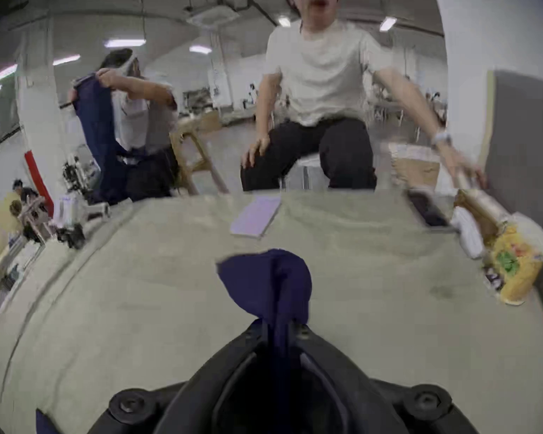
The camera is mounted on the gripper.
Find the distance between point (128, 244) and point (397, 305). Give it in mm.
617 mm

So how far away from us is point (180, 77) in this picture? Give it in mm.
7640 mm

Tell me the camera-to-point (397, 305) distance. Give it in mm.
223 mm

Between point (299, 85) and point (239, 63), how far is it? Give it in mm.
8853 mm

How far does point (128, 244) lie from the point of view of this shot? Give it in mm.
457 mm

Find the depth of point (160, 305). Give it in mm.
281 mm

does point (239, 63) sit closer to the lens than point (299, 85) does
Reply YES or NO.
NO

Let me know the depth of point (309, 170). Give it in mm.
790 mm

